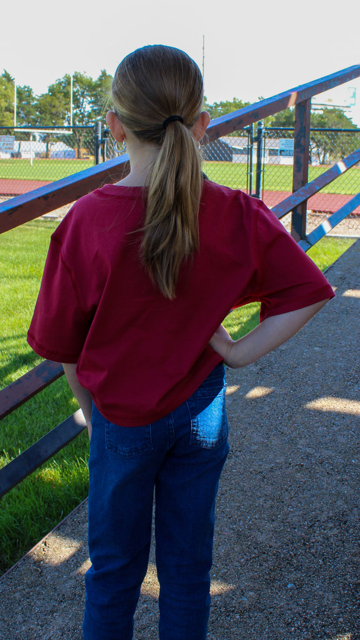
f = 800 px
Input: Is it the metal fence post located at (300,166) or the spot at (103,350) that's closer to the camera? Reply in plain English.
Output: When the metal fence post located at (300,166) and the spot at (103,350) are compared by distance to the camera, the closer is the spot at (103,350).
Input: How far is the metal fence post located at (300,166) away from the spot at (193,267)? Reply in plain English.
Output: Measured in 3D, the distance from the metal fence post located at (300,166) to the spot at (193,267) is 179 centimetres.
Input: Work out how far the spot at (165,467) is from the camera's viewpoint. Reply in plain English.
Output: The z-distance from the camera to the spot at (165,467) is 161 centimetres.
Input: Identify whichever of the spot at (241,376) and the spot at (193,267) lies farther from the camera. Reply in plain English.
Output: Of the spot at (241,376) and the spot at (193,267), the one with the larger depth is the spot at (241,376).
